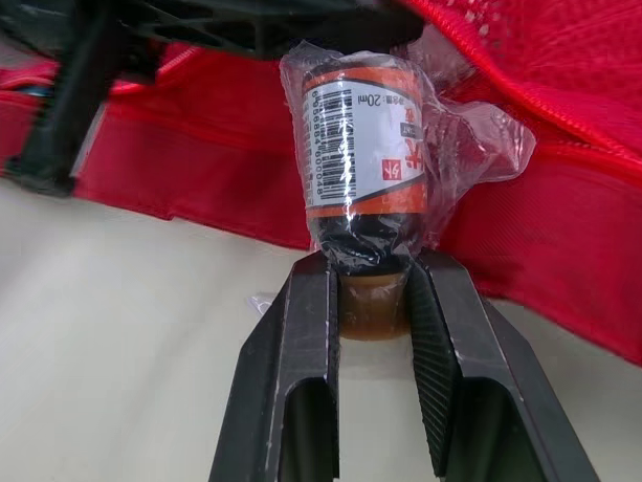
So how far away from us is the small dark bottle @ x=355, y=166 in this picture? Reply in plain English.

The estimated depth of the small dark bottle @ x=355, y=166 from the camera is 8.3 cm.

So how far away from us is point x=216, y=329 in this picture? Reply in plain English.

The estimated depth of point x=216, y=329 from the camera is 14.1 cm.

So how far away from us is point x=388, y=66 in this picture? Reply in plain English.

The estimated depth of point x=388, y=66 from the camera is 8.5 cm.

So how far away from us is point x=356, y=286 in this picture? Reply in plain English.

The estimated depth of point x=356, y=286 from the camera is 8.3 cm.

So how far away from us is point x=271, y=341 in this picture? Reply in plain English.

The estimated depth of point x=271, y=341 from the camera is 6.6 cm.

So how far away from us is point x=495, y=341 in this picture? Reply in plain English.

The estimated depth of point x=495, y=341 from the camera is 6.4 cm.

